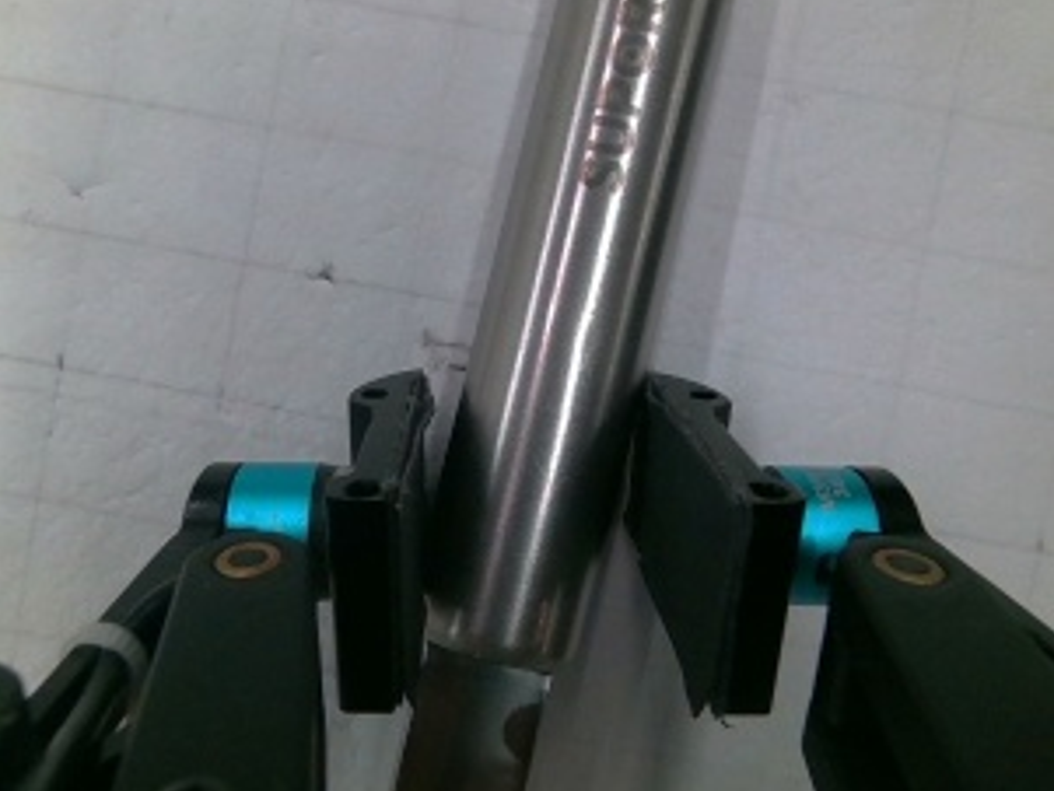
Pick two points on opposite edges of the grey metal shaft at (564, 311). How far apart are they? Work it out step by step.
Physical size ≈ 1.9 cm
Edge pixels: (487, 294), (648, 330)
Size in pixels = √((648 − 487)² + (330 − 294)²) = 165 px
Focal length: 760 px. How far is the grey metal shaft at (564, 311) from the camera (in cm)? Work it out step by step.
Distance = focal length × physical size ÷ size in pixels = 760 × 1.9 ÷ 165 = 8.8 cm
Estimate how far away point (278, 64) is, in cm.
10.8
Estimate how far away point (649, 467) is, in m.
0.087
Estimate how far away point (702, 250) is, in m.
0.108
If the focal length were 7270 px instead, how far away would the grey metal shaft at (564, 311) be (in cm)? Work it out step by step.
Distance = focal length × physical size ÷ size in pixels = 7270 × 1.9 ÷ 165 = 83.7 cm
